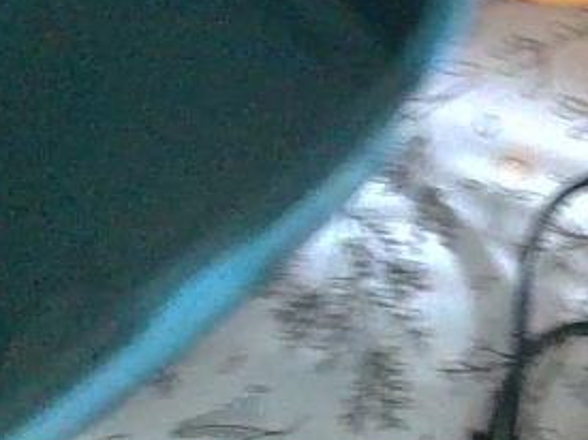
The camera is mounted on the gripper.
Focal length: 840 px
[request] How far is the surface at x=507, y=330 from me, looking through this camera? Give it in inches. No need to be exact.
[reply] 7 in
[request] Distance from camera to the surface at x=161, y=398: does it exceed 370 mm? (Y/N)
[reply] N
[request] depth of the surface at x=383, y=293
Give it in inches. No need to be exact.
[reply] 7 in
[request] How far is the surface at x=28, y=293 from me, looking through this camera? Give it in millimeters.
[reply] 192 mm
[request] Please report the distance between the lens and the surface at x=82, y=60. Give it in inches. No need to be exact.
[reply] 8 in
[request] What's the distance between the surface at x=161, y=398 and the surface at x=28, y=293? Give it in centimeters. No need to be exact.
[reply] 4 cm
